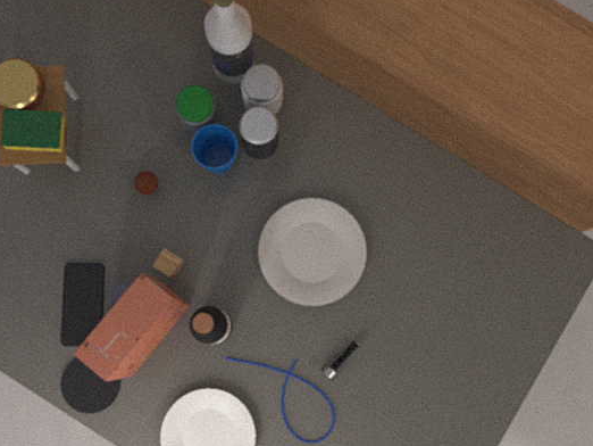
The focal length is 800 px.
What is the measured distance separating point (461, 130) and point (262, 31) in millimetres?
488

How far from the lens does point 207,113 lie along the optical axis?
1359 millimetres

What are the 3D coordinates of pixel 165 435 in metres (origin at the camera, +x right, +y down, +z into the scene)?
(-0.225, 0.363, 1.368)

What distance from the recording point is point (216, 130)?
139.4 centimetres

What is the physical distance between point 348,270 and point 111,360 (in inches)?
17.66

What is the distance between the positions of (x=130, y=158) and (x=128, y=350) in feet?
1.326

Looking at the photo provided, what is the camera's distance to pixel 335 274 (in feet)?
4.682

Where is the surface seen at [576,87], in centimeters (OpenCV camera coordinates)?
(41.5, -20.1, 118.6)

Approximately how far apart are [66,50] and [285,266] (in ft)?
1.864

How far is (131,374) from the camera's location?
4.523 feet

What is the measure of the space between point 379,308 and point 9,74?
74.0cm

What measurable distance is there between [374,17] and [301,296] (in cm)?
49.6

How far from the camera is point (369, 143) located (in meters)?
1.470

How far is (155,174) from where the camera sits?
4.768ft

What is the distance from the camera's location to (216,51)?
1338mm

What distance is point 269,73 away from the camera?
137.5 cm

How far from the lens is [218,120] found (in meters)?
1.462

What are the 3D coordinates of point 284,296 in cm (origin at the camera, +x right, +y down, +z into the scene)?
(-2.1, 12.9, 140.9)
